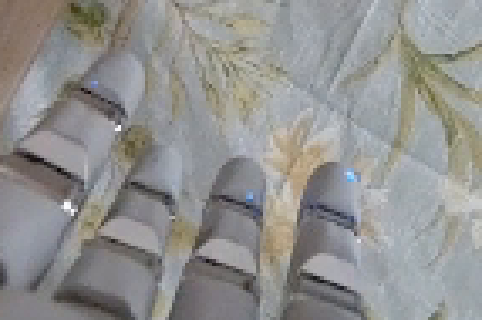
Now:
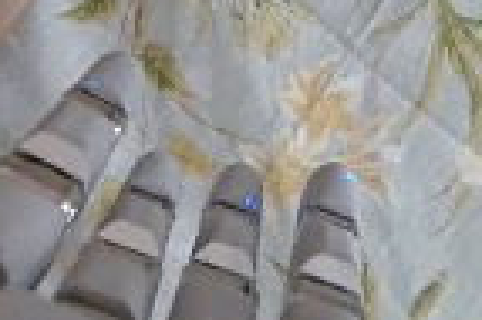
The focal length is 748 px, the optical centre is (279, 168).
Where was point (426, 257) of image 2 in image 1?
[423, 290]
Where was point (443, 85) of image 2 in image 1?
[417, 123]
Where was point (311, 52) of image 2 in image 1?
[285, 110]
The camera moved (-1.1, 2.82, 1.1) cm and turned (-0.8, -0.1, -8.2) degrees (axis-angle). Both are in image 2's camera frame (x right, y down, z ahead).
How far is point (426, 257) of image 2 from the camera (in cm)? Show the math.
Same point in image 1: (423, 290)
Lens distortion: small, but non-square pixels can throw off triangulation
Depth ~ 49.2 cm
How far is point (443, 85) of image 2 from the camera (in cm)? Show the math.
Same point in image 1: (417, 123)
Lens distortion: small, but non-square pixels can throw off triangulation
Depth ~ 48.6 cm
